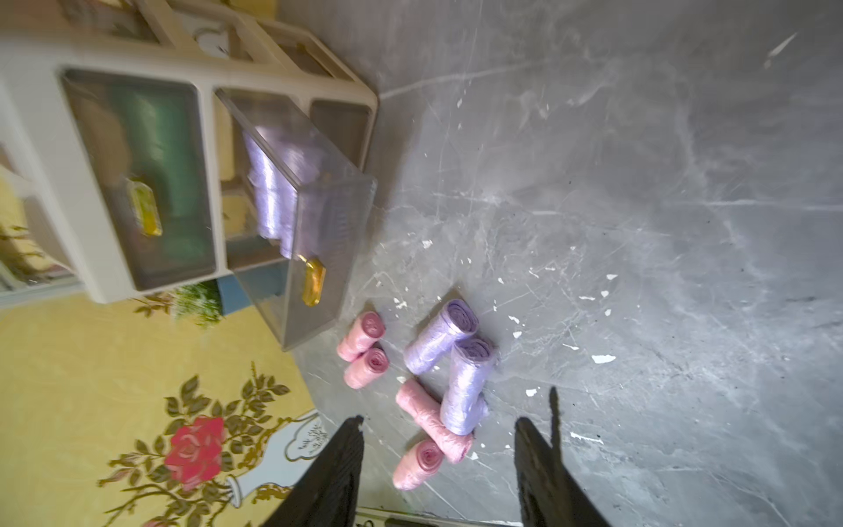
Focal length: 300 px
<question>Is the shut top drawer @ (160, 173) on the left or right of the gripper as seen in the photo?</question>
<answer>Left</answer>
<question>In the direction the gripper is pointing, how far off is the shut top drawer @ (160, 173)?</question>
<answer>6.9 inches</answer>
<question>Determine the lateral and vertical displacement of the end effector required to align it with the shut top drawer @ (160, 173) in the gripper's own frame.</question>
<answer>8.5 inches left, then 1.7 inches up</answer>
